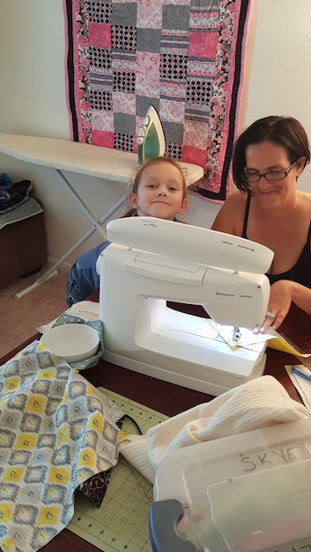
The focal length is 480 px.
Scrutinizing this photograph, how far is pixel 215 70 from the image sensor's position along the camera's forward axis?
7.01 ft

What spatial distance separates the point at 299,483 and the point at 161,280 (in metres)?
0.47

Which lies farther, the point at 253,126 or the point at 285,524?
the point at 253,126

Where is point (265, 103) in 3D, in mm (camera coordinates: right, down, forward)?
(492, -773, 2115)

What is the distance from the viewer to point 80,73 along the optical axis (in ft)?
8.18

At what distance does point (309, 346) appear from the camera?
3.91ft

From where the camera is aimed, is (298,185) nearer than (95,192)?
Yes

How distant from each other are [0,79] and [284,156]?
6.96 ft

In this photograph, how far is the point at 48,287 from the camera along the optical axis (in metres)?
2.98

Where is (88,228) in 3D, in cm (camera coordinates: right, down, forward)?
(-42, -30, 299)

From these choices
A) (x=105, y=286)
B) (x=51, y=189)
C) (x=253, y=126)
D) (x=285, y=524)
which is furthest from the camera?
(x=51, y=189)

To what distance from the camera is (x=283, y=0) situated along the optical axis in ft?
6.27

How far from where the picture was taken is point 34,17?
8.33 ft

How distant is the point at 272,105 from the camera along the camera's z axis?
2.10m

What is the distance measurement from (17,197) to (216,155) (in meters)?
1.26

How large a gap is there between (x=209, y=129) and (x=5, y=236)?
1.34m

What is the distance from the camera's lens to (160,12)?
7.06 feet

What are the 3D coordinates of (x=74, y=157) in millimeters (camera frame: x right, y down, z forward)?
(-402, -588, 2359)

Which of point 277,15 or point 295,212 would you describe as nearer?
point 295,212

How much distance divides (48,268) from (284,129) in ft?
7.21

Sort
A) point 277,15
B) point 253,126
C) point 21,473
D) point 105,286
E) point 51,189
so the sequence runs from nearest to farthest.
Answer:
1. point 21,473
2. point 105,286
3. point 253,126
4. point 277,15
5. point 51,189

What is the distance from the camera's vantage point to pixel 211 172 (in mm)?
2346

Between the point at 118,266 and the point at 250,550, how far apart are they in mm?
593
